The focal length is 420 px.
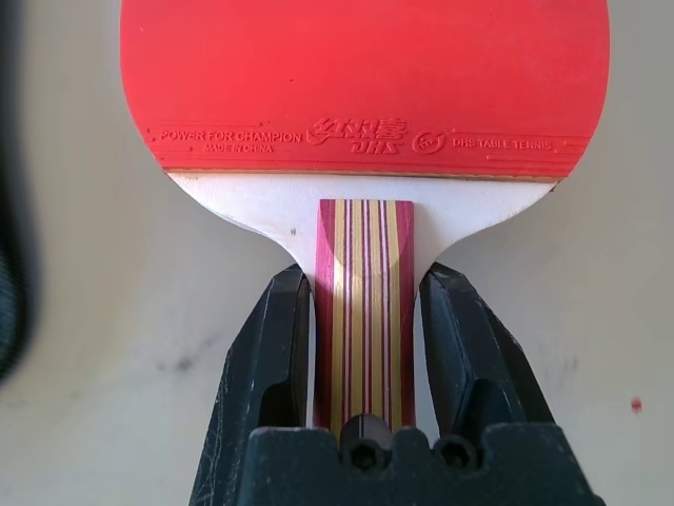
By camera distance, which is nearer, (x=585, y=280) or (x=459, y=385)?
(x=459, y=385)

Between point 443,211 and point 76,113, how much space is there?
12.3cm

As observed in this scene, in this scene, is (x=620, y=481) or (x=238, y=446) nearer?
(x=238, y=446)

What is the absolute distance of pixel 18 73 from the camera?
0.138m

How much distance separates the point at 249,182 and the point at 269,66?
3.3 cm

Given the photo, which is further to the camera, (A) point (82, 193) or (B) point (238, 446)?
(A) point (82, 193)

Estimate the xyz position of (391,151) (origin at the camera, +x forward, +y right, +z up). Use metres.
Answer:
(0.115, 0.017, 0.028)

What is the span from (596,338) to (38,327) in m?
0.180

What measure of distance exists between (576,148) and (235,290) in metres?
0.107

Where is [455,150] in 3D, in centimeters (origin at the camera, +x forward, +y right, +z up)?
(11.5, 3.5, 2.8)

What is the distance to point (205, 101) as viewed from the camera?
11.5cm

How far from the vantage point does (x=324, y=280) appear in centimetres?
10.9

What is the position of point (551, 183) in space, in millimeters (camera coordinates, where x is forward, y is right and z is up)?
(113, 61, 19)

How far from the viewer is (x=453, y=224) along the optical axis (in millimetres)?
114

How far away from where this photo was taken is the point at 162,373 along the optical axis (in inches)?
4.91

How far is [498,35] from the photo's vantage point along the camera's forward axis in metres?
0.112

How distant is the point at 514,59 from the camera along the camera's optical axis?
0.112 metres

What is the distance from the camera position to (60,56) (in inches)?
5.50

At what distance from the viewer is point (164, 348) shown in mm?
126

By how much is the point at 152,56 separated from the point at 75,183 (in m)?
0.050
